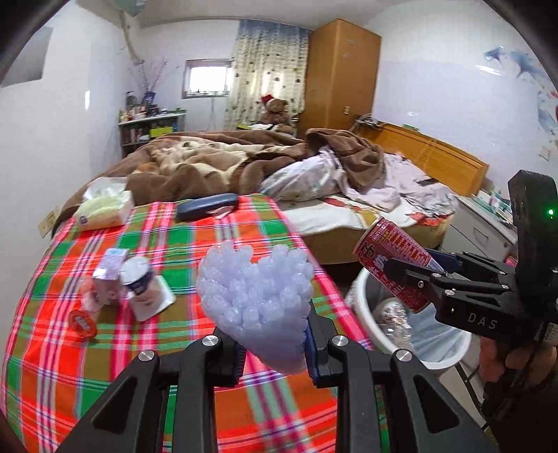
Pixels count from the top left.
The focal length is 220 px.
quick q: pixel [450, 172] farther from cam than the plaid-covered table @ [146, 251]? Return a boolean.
true
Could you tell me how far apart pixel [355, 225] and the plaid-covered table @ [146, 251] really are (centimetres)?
66.5 centimetres
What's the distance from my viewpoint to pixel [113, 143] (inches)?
60.1 inches
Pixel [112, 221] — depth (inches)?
14.3 inches
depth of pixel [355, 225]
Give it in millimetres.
740 millimetres
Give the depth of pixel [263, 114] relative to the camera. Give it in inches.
90.7 inches
